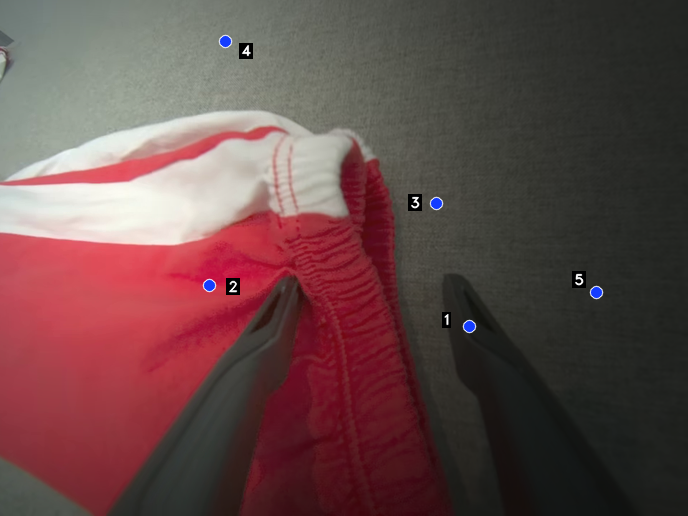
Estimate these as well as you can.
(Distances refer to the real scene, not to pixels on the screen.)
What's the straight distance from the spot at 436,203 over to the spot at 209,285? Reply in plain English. Somewhere around 0.090 metres.
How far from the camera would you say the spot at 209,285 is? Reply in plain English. It's roughly 0.137 metres from the lens.
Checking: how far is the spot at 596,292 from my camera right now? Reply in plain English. Estimated at 0.096 metres.
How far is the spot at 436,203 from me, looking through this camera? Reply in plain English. 0.120 metres.
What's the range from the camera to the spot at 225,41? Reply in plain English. Roughly 0.199 metres.
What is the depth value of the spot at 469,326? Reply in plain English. 0.084 metres, roughly.
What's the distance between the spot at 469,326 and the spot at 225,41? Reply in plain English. About 0.205 metres, straight-line.
